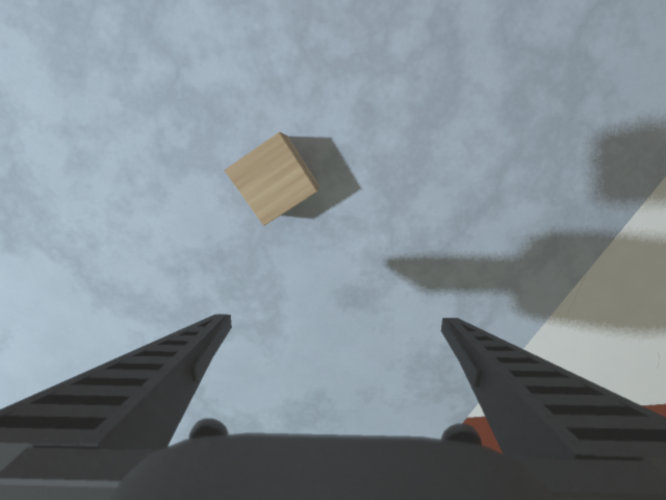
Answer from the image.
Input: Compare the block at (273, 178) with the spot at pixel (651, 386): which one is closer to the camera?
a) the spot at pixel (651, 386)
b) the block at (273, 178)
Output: b) the block at (273, 178)
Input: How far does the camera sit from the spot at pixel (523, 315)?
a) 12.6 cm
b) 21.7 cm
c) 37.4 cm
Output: b) 21.7 cm
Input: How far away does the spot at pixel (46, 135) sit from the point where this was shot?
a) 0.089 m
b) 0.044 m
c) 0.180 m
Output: c) 0.180 m
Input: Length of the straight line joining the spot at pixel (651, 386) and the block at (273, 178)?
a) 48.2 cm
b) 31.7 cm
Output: b) 31.7 cm
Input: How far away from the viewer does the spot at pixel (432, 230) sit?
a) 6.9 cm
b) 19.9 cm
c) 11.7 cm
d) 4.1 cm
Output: b) 19.9 cm
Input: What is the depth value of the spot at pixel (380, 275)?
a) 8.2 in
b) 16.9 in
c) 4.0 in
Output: a) 8.2 in
